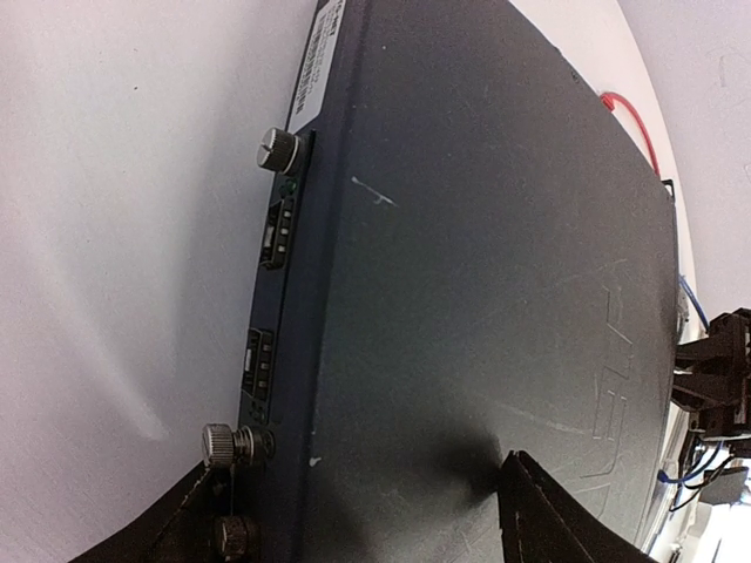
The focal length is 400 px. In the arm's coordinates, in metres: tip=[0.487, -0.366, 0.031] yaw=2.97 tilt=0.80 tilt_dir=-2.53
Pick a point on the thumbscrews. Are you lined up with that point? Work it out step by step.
Thumbscrews: at (278, 147)
Where the gripper would land, going straight down: (363, 480)
Error right in the picture ≈ -0.024 m
Error up in the picture ≈ 0.080 m
Picture right, in the arm's axes = (cos(yaw), sin(yaw)) = (cos(2.97), sin(2.97)) = (-0.985, 0.171)
Picture up, in the arm's axes = (-sin(yaw), cos(yaw)) = (-0.171, -0.985)
Move = error right · picture right + error up · picture up = -0.024 · (-0.985, 0.171) + 0.080 · (-0.171, -0.985) = (0.010, -0.083) m
Goal = tip + move = (0.487, -0.366) + (0.010, -0.083) = (0.497, -0.449) m
Length of the move = √(0.010² + (-0.083)²) = 0.084 m
Lined up (within 0.02 m)? 0.084 ≥ 0.02, so no
